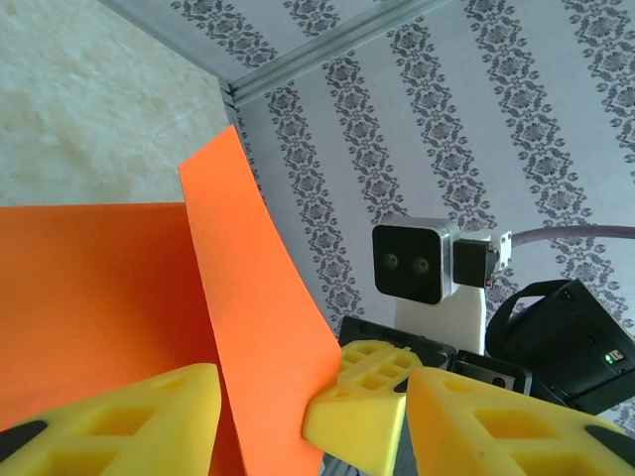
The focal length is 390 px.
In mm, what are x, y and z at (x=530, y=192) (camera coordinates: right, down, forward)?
(355, -79, 628)

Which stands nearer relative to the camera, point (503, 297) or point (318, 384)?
point (318, 384)

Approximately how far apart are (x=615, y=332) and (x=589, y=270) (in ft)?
1.600

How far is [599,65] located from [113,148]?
0.698 m

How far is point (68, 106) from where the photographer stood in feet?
1.257

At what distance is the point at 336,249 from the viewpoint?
2.462ft

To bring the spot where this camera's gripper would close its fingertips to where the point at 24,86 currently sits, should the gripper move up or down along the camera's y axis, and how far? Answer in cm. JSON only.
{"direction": "up", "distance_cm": 17.2}

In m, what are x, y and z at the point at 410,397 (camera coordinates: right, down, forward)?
(0.023, 0.037, 0.091)

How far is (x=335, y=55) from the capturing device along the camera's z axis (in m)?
0.745

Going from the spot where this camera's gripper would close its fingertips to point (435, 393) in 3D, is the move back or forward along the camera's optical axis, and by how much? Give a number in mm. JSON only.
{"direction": "back", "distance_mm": 19}

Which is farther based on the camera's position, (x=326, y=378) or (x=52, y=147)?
(x=52, y=147)

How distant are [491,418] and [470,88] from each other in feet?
2.293

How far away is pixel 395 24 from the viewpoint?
2.308 ft

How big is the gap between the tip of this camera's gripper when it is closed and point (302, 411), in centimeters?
5.2

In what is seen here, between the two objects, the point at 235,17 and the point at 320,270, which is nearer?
the point at 235,17

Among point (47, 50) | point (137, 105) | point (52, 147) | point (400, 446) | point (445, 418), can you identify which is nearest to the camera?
point (445, 418)

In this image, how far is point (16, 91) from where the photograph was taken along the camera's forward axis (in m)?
0.337

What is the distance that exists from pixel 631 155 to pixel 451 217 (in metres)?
0.269

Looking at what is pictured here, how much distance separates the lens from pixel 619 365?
0.638 feet

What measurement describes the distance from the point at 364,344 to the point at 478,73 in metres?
0.638

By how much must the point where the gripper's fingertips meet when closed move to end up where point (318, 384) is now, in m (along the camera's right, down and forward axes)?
(0.002, 0.018, 0.047)

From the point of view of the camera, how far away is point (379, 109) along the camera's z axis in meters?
0.718

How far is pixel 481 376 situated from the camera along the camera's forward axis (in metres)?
0.174

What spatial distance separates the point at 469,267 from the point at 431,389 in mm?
112

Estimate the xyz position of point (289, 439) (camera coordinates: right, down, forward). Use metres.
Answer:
(-0.008, 0.069, 0.136)

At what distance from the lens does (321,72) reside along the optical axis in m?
0.758

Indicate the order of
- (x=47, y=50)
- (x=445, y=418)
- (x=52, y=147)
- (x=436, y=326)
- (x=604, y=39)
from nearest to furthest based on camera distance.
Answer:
(x=445, y=418)
(x=436, y=326)
(x=52, y=147)
(x=47, y=50)
(x=604, y=39)
